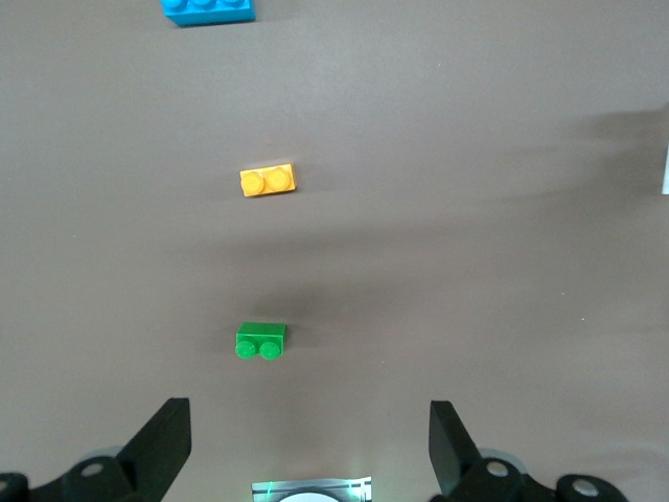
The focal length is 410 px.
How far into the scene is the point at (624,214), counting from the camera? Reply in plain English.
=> From the lens, the point at (624,214) is about 21.7 inches away.
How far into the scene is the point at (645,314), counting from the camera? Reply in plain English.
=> From the lens, the point at (645,314) is about 23.3 inches away.
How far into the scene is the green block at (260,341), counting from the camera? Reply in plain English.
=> From the lens, the green block at (260,341) is about 21.1 inches away.
